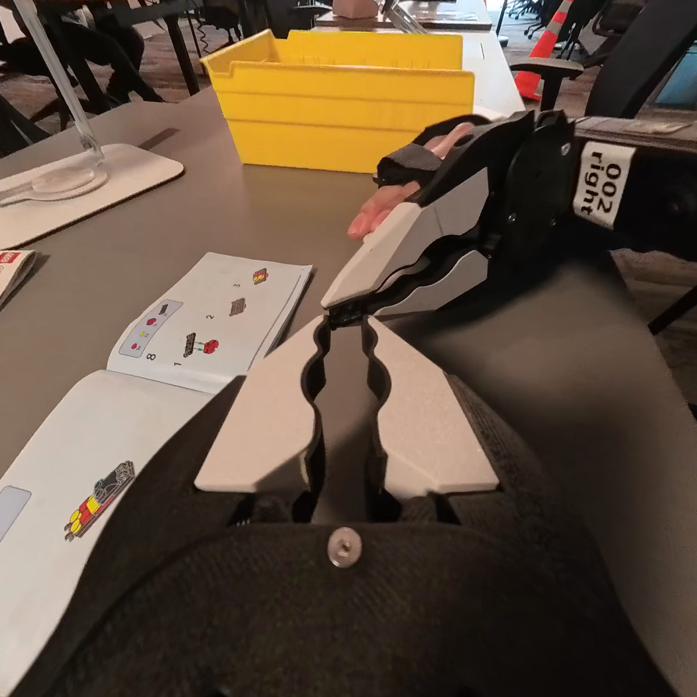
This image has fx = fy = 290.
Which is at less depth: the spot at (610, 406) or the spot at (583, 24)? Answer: The spot at (610, 406)
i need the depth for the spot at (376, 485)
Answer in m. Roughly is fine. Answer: 0.16 m
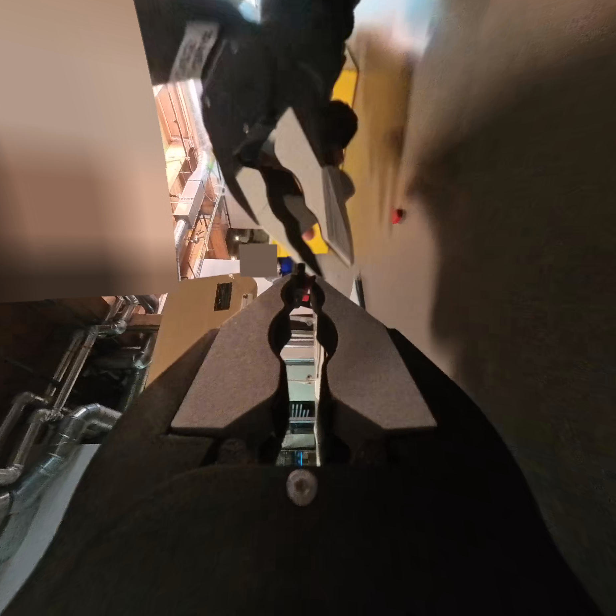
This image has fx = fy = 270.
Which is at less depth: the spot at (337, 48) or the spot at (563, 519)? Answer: The spot at (563, 519)
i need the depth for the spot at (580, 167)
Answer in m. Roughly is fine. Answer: 0.06 m
